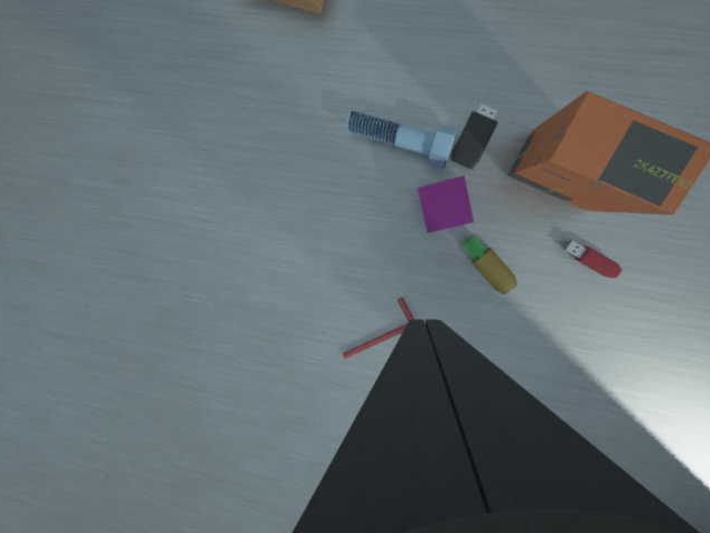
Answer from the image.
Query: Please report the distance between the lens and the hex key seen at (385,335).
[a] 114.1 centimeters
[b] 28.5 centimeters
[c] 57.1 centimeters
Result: b
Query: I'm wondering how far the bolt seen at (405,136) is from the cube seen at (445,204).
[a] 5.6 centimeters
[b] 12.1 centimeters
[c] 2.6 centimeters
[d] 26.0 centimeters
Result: a
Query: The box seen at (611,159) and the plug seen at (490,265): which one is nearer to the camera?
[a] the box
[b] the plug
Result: a
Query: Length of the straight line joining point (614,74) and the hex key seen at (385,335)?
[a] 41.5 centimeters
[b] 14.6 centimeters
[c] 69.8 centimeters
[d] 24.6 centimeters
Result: d
